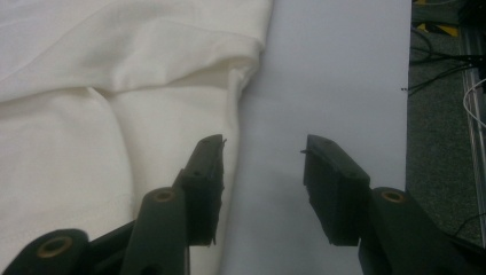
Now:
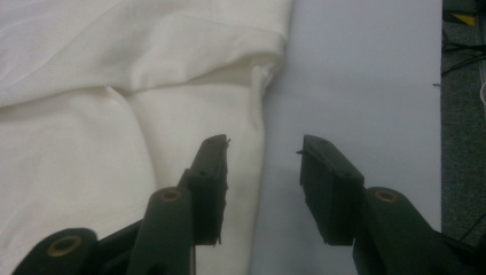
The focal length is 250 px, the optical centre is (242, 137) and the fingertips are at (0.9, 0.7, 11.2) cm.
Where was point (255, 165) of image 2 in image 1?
[229, 165]
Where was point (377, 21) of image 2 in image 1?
[350, 28]
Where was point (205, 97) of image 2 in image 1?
[184, 99]
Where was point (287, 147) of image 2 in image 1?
[262, 147]
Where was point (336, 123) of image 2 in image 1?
[310, 124]
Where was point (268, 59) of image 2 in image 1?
[244, 62]
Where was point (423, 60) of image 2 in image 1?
[392, 65]
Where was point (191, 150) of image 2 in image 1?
[169, 150]
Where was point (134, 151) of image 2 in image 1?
[113, 150]
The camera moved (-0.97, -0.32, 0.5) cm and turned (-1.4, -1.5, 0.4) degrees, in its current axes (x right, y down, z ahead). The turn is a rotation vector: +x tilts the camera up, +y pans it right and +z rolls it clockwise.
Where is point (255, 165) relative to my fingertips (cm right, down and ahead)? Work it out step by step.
Match in image 1: (229, 165)
Lens distortion: small
With the camera's turn undone = (229, 165) rotated by (1.4, 1.5, -0.4) degrees = (236, 159)
Shift in x = 236 − 255 = -19 px
Pixels from centre = 236 − 242 = -6 px
Depth = (focal length × move right − pixels from centre × move ahead) ÷ shift = (250 × (-0.97) − (-6) × 0.5) ÷ (-19) = (-242.5 − (-3)) ÷ (-19) = -239.5 ÷ (-19) = 12.6 cm
Right of the camera = (x − centre x) × depth ÷ focal length = (255 − 242) × 12.6 ÷ 250 = 0.7 cm
Down from the camera = (y − centre y) × depth ÷ focal length = (165 − 137) × 12.6 ÷ 250 = 1.4 cm
From the fingertips = (right, down, depth) − fingertips = (0.7, 1.4, 12.6) − (0.9, 0.7, 11.2) = (-0.2, 0.7, 1.4) cm
Would the fingertips close on that exact spot? maybe
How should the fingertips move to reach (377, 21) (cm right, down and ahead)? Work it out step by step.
Match in image 1: (350, 28)
Lens distortion: small
With the camera's turn undone = (350, 28) rotated by (1.4, 1.5, -0.4) degrees = (358, 19)
Shift in x = 358 − 377 = -19 px
Pixels from centre = 358 − 242 = 116 px
Depth = (focal length × move right − pixels from centre × move ahead) ÷ shift = (250 × (-0.97) − 116 × 0.5) ÷ (-19) = (-242.5 − 58) ÷ (-19) = -300.5 ÷ (-19) = 15.8 cm
Right of the camera ≈ 8.6 cm
Down from the camera ≈ -7.5 cm
From the fingertips = (right, down, depth) − fingertips = (8.6, -7.5, 15.8) − (0.9, 0.7, 11.2) = (7.7, -8.2, 4.6) cm
Would the fingertips close on that exact spot? no
